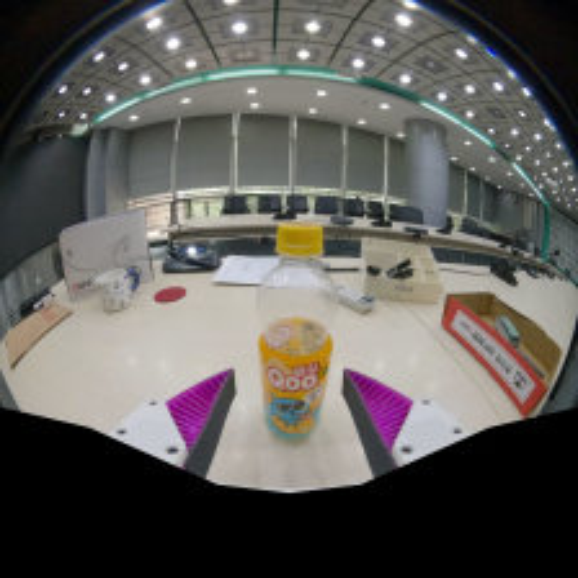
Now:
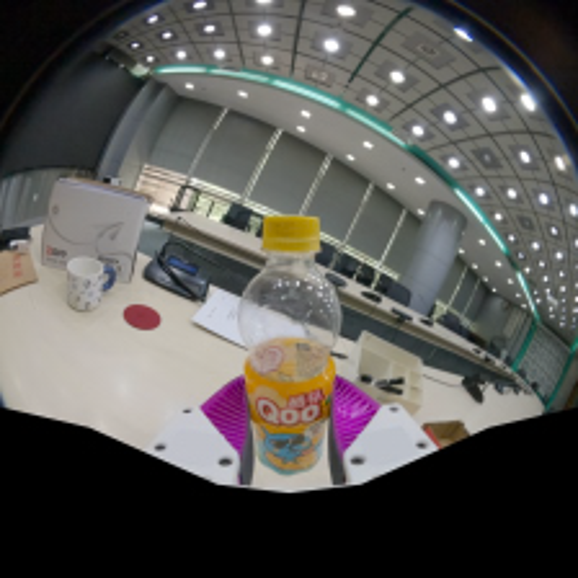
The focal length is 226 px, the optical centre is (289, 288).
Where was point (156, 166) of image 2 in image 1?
[139, 197]
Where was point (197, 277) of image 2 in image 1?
[208, 253]
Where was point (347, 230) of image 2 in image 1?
[341, 177]
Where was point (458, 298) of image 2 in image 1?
[469, 204]
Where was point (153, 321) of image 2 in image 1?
[180, 293]
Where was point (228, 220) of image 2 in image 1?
[226, 211]
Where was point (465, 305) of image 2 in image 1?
[479, 209]
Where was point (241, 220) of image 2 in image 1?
[238, 207]
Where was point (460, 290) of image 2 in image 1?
[469, 196]
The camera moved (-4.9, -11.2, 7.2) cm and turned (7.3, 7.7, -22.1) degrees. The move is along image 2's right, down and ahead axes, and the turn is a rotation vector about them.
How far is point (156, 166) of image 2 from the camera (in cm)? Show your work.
Match in image 1: (139, 197)
Lens distortion: too large to triangulate
Depth by eye ≈ 387.8 cm
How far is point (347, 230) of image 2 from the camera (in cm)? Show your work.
Match in image 1: (341, 177)
Lens distortion: too large to triangulate
Depth by eye ≈ 564.6 cm
